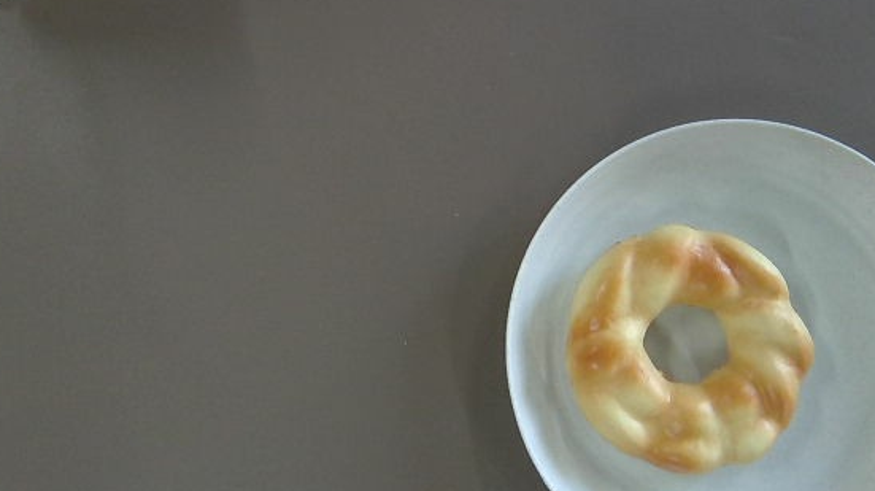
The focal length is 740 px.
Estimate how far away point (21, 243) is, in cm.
36.1
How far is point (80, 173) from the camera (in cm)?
36.4
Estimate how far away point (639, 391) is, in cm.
30.6
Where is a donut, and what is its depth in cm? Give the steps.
Pixel: (721, 421)
Edge pixels: (572, 307), (799, 388)
Apparent size = sqrt((799 - 572)^2 + (388 - 307)^2) = 241 px
True size: about 9.8 cm
Depth = focal length * true size / apparent size = 740 * 9.8 / 241 = 30.1 cm
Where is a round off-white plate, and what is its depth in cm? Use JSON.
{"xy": [844, 490], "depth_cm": 31.4}
